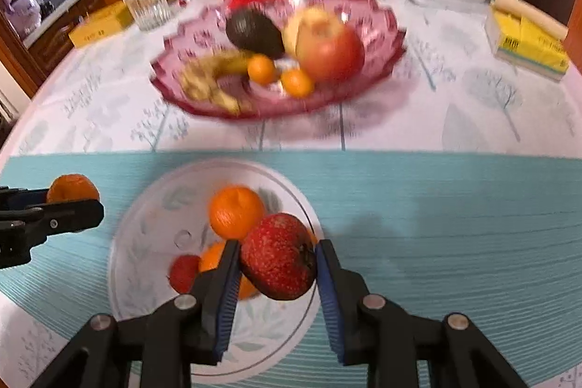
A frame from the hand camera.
Does the apple at (330, 52) fail to be nearer the lens than the red strawberry at (278, 259)? yes
A horizontal line sweeps down the photo from the top edge. Which of the red strawberry at (278, 259) or the avocado at (249, 28) does it touch first? the avocado
With image rows numbered from the top starting at zero, is the row number of the red strawberry at (278, 259) larger than that of the avocado at (249, 28)? yes
If someone wrongly assumed the avocado at (249, 28) and the red strawberry at (278, 259) were equally far from the camera, would they overestimate or underestimate how big the red strawberry at (278, 259) is compared with the avocado at (249, 28)? overestimate
